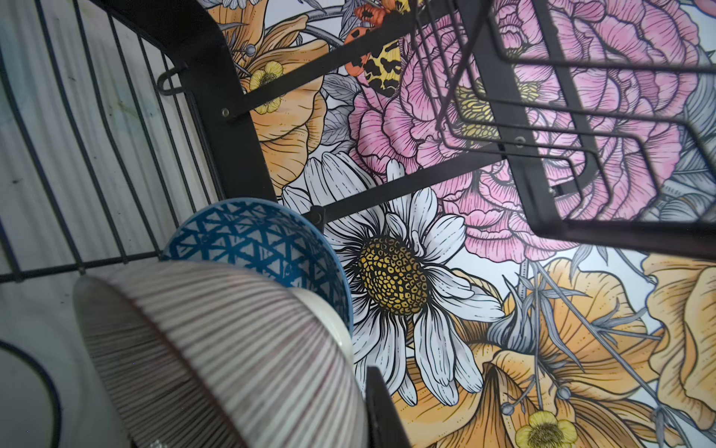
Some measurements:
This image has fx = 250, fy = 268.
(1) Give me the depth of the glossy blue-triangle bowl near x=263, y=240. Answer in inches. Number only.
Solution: 6.8
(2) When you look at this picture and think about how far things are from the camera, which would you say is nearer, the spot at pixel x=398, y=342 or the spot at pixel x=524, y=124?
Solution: spot at pixel x=524, y=124
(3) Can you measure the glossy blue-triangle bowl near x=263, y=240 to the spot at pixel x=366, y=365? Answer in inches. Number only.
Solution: 9.6
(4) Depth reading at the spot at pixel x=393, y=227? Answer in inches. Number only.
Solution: 12.5
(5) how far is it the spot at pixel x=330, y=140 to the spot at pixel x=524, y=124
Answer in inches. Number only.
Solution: 8.8
